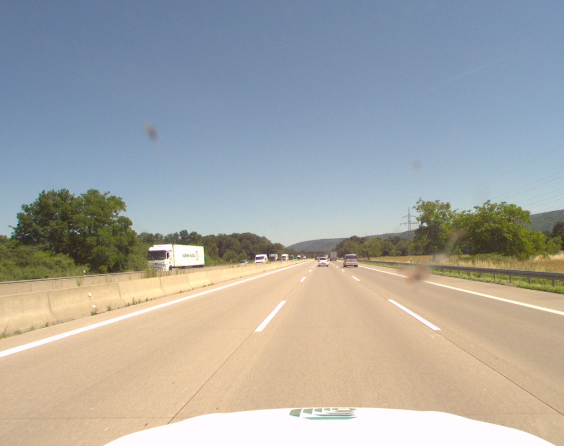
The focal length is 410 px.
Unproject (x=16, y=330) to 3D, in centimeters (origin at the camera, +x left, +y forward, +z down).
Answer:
(559, 913, 228)

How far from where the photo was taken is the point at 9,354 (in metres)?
7.15

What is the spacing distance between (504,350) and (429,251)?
68.6 m

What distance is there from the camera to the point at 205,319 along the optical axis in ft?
33.7

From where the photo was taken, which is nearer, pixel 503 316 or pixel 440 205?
pixel 503 316

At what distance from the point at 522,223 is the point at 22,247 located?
5963 cm

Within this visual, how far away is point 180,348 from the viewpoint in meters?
6.99

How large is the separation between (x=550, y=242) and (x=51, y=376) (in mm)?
64388

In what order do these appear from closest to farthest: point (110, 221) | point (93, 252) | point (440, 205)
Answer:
point (93, 252) → point (110, 221) → point (440, 205)

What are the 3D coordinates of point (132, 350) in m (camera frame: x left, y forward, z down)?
(2.47, 6.98, 2.13)

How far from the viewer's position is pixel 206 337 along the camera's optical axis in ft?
26.1

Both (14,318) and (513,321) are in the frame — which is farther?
(14,318)

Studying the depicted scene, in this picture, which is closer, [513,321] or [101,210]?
[513,321]

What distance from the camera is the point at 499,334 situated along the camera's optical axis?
728 centimetres

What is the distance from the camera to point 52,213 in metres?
57.8

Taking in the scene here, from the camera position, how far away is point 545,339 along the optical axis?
21.9 ft

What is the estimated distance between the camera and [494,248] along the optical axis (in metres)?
51.0

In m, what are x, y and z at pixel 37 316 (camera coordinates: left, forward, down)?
(5.62, 9.95, 2.19)

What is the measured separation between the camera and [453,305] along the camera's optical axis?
38.5 ft

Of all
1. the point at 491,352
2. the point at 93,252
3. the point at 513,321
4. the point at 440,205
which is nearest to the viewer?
the point at 491,352

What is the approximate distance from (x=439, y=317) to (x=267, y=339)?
4.56 m

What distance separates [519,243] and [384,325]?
4900 cm

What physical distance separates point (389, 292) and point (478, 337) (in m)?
9.69
